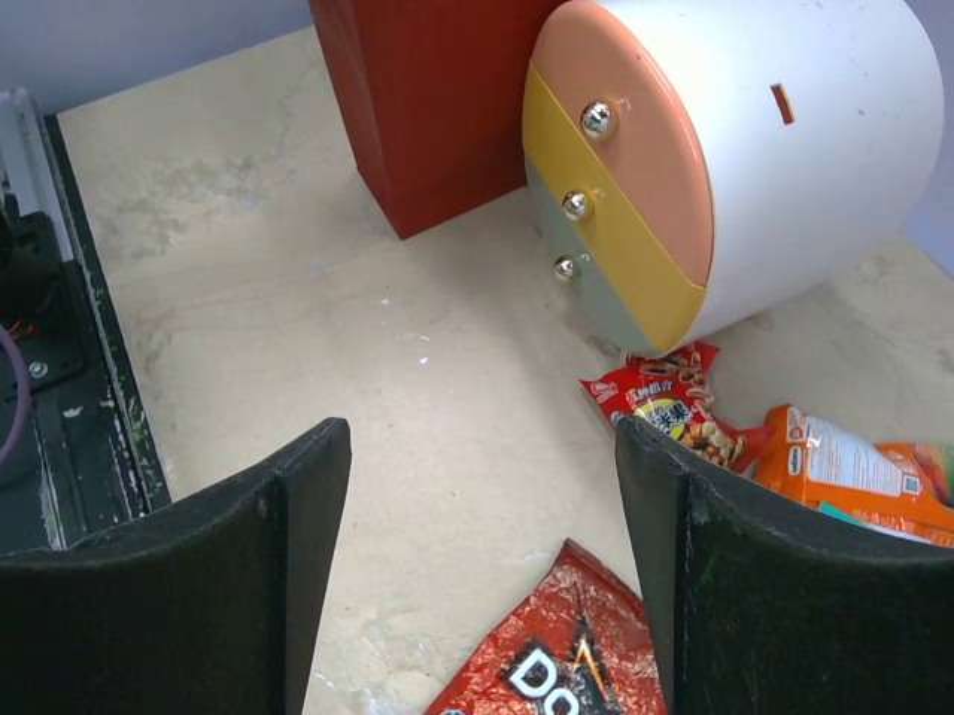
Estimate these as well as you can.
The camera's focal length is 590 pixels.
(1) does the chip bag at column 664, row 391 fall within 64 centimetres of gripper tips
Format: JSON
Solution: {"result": true}
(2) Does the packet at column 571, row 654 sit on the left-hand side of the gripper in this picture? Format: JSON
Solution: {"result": false}
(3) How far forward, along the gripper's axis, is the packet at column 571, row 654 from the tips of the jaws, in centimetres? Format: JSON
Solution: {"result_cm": 1.3}
